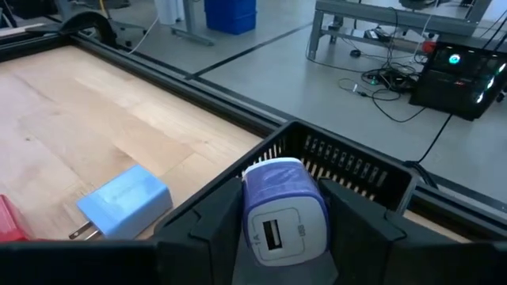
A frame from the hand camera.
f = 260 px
Prompt: Which way, right or left in the camera view, would the red plug-like block at pixel column 14, row 230 need to slide to close the horizontal gap with the light-blue block at pixel column 123, row 206? Format: JSON
Response: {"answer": "right"}

Prompt: To touch the red plug-like block at pixel column 14, row 230 and then the light-blue block at pixel column 123, row 206, should the gripper travel to the left or right? Format: JSON
Response: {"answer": "right"}

